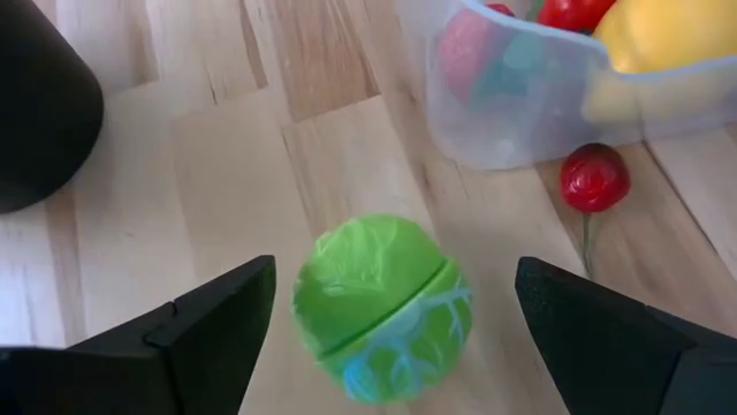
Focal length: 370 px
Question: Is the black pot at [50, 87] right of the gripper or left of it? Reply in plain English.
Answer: For alignment with the black pot at [50, 87], the direction of travel is left.

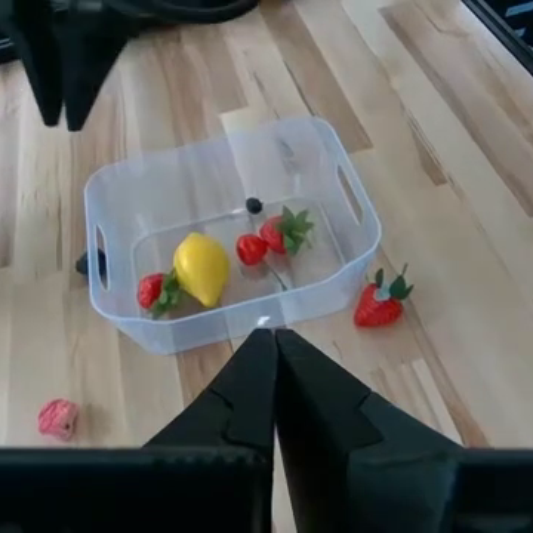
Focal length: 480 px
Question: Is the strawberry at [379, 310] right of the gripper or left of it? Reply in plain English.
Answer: For alignment with the strawberry at [379, 310], the direction of travel is right.

